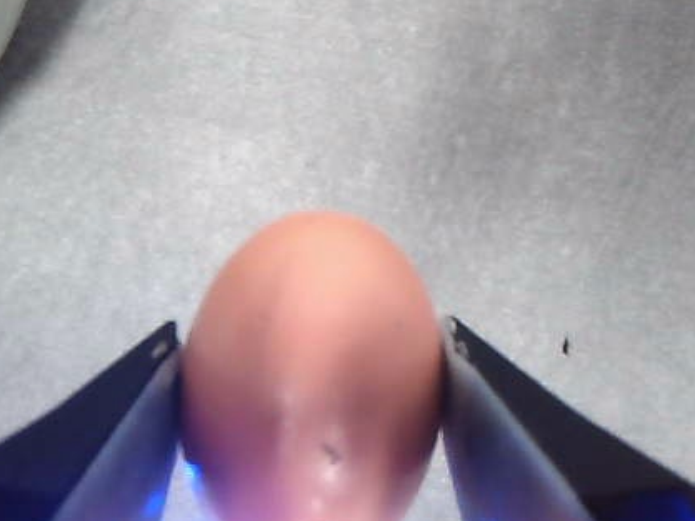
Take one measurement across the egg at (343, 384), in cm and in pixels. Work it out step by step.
True size ≈ 4.0 cm
Edge pixels: (183, 388), (442, 382)
Size in pixels = sqrt((442 - 183)^2 + (388 - 382)^2) = 259 px
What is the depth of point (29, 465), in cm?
8.3
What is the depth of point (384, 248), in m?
0.124
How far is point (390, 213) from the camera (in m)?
0.273
